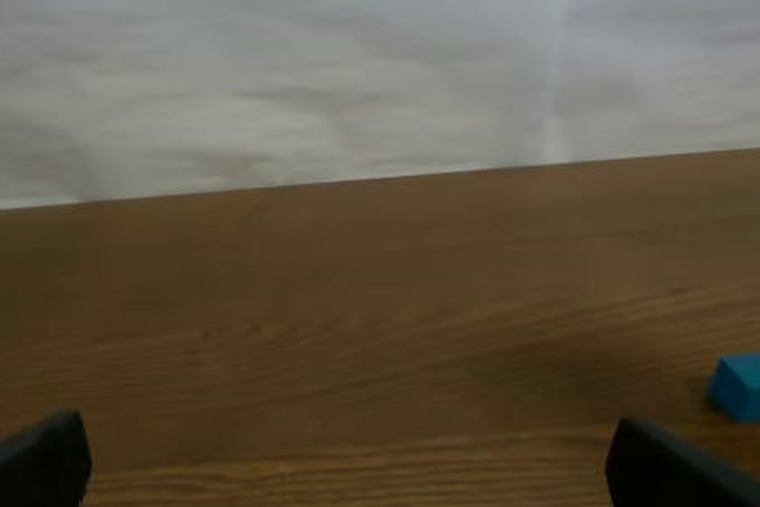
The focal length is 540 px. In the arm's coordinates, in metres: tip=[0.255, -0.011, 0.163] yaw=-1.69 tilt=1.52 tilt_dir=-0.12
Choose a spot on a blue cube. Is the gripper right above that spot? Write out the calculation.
Blue cube: at (752, 387)
Going straight down, the gripper lands: below the picture
Error right in the picture ≈ 0.206 m
Error up in the picture ≈ 0.166 m
Picture right, in the arm's axes = (cos(yaw), sin(yaw)) = (cos(-1.69), sin(-1.69)) = (-0.119, -0.993)
Picture up, in the arm's axes = (-sin(yaw), cos(yaw)) = (0.993, -0.119)
Move = error right × picture right + error up × picture up = 0.206 × (-0.119, -0.993) + 0.166 × (0.993, -0.119) = (0.140, -0.224) m
New position = tip + move = (0.255, -0.011) + (0.140, -0.224) = (0.395, -0.235) m
Distance to move = √(0.140² + (-0.224)²) = 0.264 m
Lined up (within 0.02 m)? 0.264 ≥ 0.02, so no
